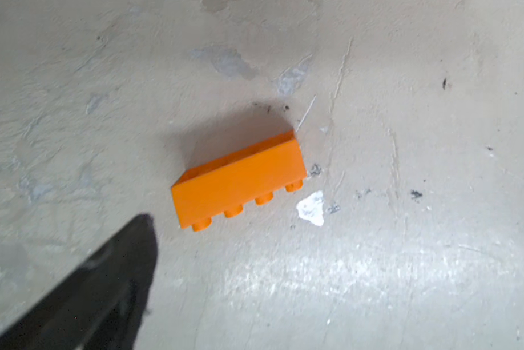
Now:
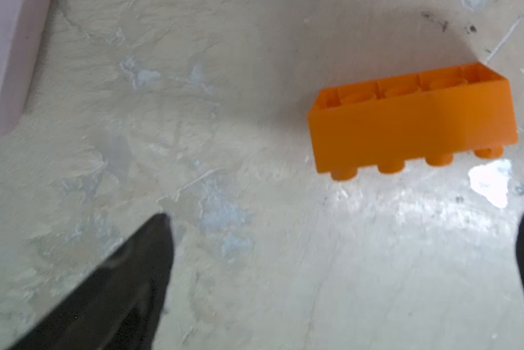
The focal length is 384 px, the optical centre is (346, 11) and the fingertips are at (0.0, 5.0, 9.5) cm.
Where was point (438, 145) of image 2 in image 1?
[262, 188]
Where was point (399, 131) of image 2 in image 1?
[236, 184]
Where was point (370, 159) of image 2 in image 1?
[218, 208]
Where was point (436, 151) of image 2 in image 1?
[261, 192]
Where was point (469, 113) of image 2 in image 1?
[279, 163]
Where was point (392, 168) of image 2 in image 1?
[234, 212]
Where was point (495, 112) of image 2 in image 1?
[293, 159]
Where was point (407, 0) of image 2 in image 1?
[241, 96]
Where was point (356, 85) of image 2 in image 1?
[211, 162]
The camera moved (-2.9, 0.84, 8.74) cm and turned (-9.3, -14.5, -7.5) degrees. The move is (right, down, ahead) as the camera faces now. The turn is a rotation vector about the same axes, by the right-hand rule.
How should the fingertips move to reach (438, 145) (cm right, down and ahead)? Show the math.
Same point in image 1: (262, 188)
Lens distortion: small
With the camera's turn undone = (262, 188) rotated by (9.3, 14.5, 7.5) degrees = (346, 108)
Parallax in x = 346 - 438 = -92 px
Pixels from centre = 346 - 346 = 0 px
Depth = (focal length * move right - pixels from centre * move ahead) / parallax = (384 * (-2.9) - 0 * 8.74) / (-92) = (-1113.6 - 0) / (-92) = -1113.6 / (-92) = 12.1 cm
Right of the camera ~ 2.9 cm
Down from the camera ~ 4.0 cm
Offset = (right, down, depth) - fingertips = (2.9, 4.0, 12.1) - (0.0, 5.0, 9.5) = (2.9, -1.0, 2.6) cm
If I closed now, would that point be between the fingertips? no
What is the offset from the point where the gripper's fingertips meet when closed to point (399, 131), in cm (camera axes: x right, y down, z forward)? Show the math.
Same point in image 1: (236, 184)
Lens distortion: small
With the camera's turn undone = (236, 184) rotated by (9.3, 14.5, 7.5) degrees = (324, 100)
Parallax in x = 324 - 399 = -75 px
Pixels from centre = 324 - 346 = -22 px
Depth = (focal length * move right - pixels from centre * move ahead) / parallax = (384 * (-2.9) - (-22) * 8.74) / (-75) = (-1113.6 - (-192.28)) / (-75) = -921.32 / (-75) = 12.3 cm
Right of the camera ~ 1.7 cm
Down from the camera ~ 3.6 cm
Offset = (right, down, depth) - fingertips = (1.7, 3.6, 12.3) - (0.0, 5.0, 9.5) = (1.7, -1.4, 2.8) cm
If I closed now, would that point be between the fingertips? no
